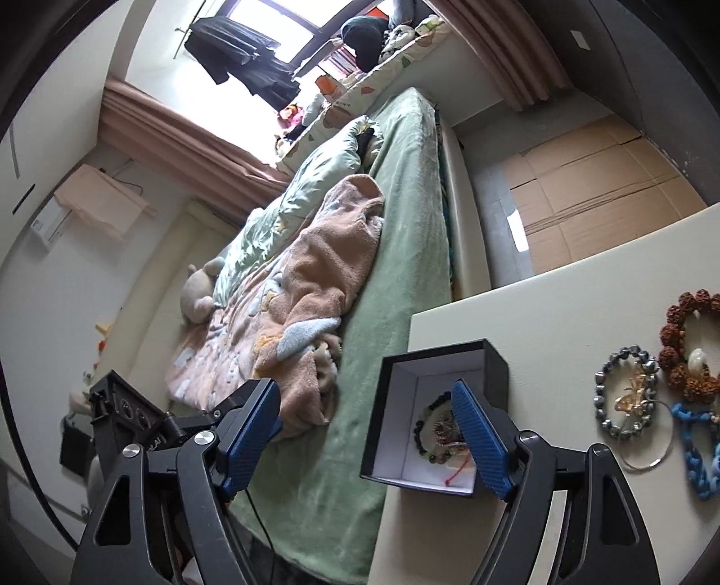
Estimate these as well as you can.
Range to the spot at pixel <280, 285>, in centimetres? 54.6 centimetres
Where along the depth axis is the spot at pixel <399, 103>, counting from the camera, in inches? 39.8 inches
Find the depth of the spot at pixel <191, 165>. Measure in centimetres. 163.0 centimetres
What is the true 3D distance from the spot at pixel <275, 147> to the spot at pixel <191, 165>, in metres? 0.701 metres
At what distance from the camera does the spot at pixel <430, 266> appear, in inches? 17.4 inches
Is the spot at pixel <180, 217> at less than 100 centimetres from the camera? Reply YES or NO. NO
